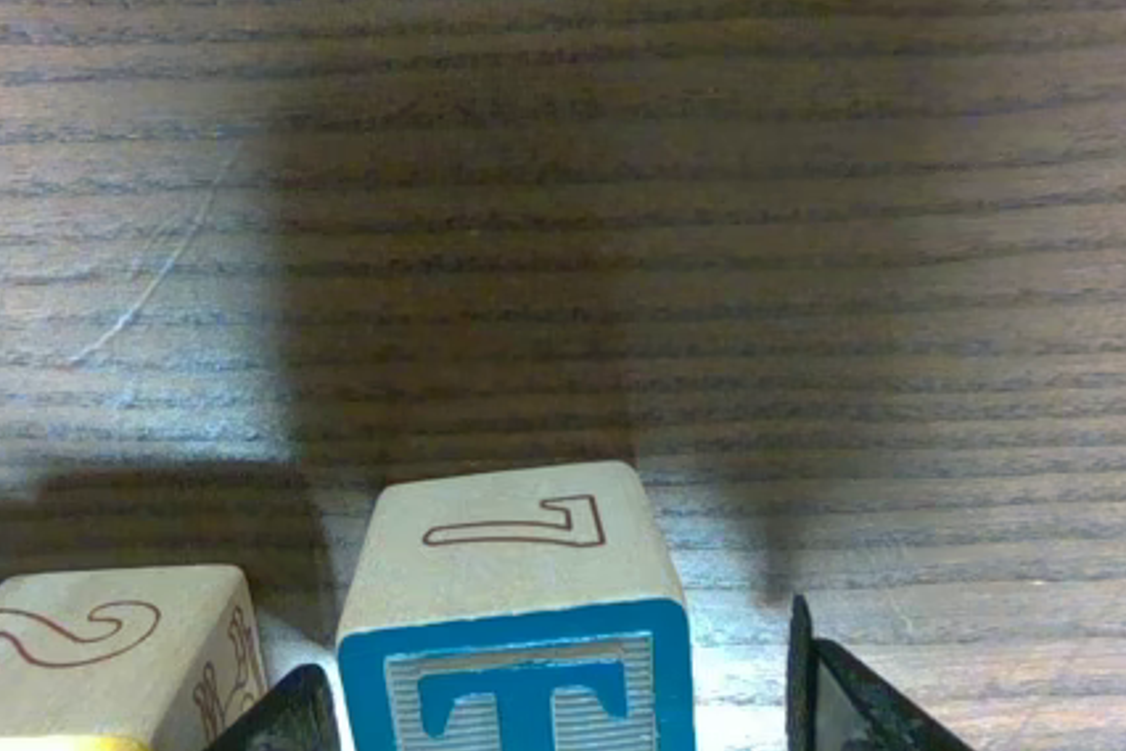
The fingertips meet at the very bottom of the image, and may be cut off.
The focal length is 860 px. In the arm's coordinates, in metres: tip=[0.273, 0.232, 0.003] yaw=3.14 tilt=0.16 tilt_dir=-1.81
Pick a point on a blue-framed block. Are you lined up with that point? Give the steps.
Blue-framed block: at (522, 715)
Going straight down, the gripper lands at: (545, 737)
Gap right in the picture ≈ -0.003 m
Gap up in the picture ≈ 0.012 m
Picture right, in the arm's axes = (cos(yaw), sin(yaw)) = (cos(3.14), sin(3.14)) = (-1.000, 0.002)
Picture up, in the arm's axes = (-sin(yaw), cos(yaw)) = (-0.002, -1.000)
Move = gap right * picture right + gap up * picture up = -0.003 * (-1.000, 0.002) + 0.012 * (-0.002, -1.000) = (0.003, -0.012) m
Target = tip + move = (0.273, 0.232) + (0.003, -0.012) = (0.276, 0.220) m
Length of the move = sqrt(0.003^2 + (-0.012)^2) = 0.012 m
Lined up (within 0.02 m)? 0.012 < 0.02, so yes
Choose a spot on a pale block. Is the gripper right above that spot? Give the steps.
Pale block: at (93, 675)
Going straight down, the gripper lands at: (545, 737)
Gap right in the picture ≈ -0.045 m
Gap up in the picture ≈ 0.013 m
Picture right, in the arm's axes = (cos(yaw), sin(yaw)) = (cos(3.14), sin(3.14)) = (-1.000, 0.002)
Picture up, in the arm's axes = (-sin(yaw), cos(yaw)) = (-0.002, -1.000)
Move = gap right * picture right + gap up * picture up = -0.045 * (-1.000, 0.002) + 0.013 * (-0.002, -1.000) = (0.045, -0.013) m
Target = tip + move = (0.273, 0.232) + (0.045, -0.013) = (0.318, 0.219) m
Length of the move = sqrt(0.045^2 + (-0.013)^2) = 0.047 m
Lined up (within 0.02 m)? 0.047 >= 0.02, so no
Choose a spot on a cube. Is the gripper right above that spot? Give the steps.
Cube: at (516, 625)
Going straight down, the gripper lands at: (545, 737)
Gap right in the picture ≈ -0.003 m
Gap up in the picture ≈ 0.021 m
Picture right, in the arm's axes = (cos(yaw), sin(yaw)) = (cos(3.14), sin(3.14)) = (-1.000, 0.002)
Picture up, in the arm's axes = (-sin(yaw), cos(yaw)) = (-0.002, -1.000)
Move = gap right * picture right + gap up * picture up = -0.003 * (-1.000, 0.002) + 0.021 * (-0.002, -1.000) = (0.003, -0.021) m
Target = tip + move = (0.273, 0.232) + (0.003, -0.021) = (0.276, 0.211) m
Length of the move = sqrt(0.003^2 + (-0.021)^2) = 0.021 m
Lined up (within 0.02 m)? 0.021 >= 0.02, so no
